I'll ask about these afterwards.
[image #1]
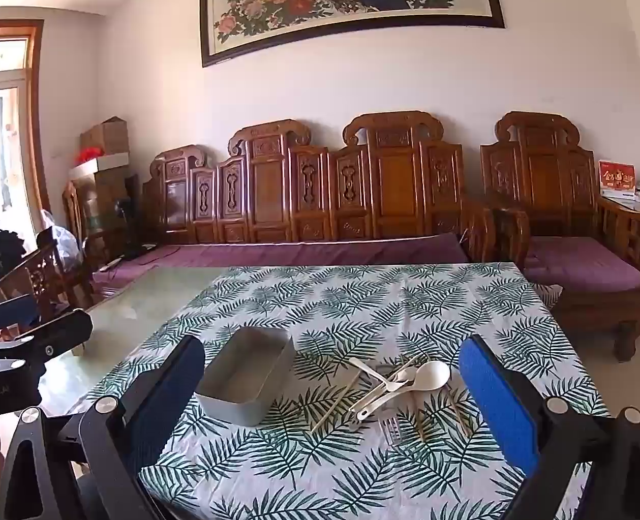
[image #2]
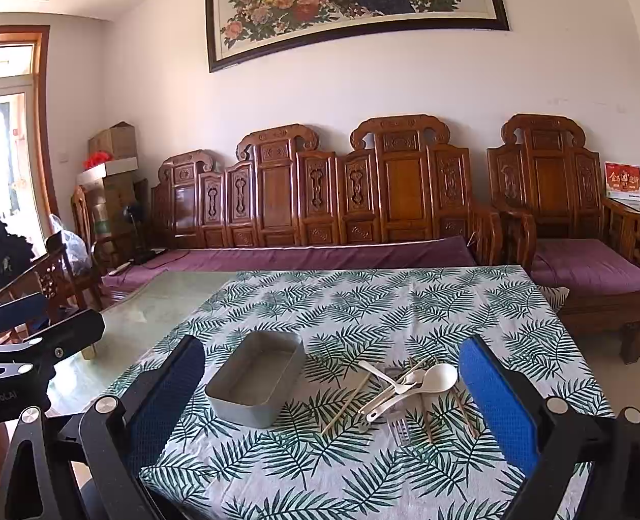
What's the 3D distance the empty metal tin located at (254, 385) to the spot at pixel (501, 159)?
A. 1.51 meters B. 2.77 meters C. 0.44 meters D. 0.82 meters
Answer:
A
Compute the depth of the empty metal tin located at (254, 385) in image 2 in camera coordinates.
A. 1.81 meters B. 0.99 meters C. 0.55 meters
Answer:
C
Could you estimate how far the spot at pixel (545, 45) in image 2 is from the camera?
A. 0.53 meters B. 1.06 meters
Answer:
B
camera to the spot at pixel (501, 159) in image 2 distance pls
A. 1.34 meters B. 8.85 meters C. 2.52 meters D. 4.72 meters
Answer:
A
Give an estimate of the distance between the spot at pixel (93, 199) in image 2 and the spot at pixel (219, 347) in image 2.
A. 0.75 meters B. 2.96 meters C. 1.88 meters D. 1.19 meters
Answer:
C
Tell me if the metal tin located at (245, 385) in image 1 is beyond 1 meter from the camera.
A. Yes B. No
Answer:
B
